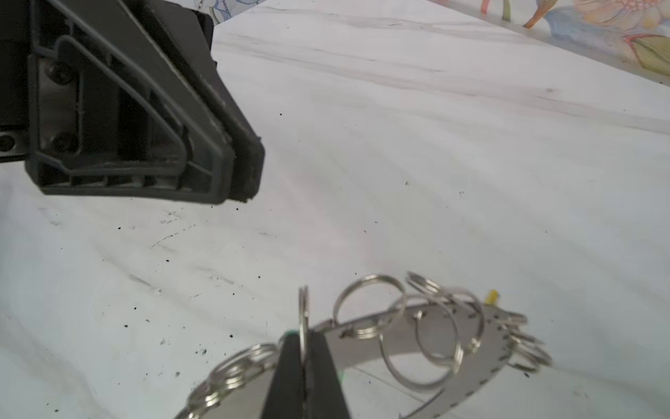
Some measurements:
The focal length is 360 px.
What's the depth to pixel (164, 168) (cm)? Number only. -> 10
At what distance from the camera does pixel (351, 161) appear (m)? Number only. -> 0.39
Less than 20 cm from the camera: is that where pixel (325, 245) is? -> No
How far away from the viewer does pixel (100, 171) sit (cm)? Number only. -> 11
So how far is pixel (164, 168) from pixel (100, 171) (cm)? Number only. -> 3
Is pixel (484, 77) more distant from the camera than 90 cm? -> No
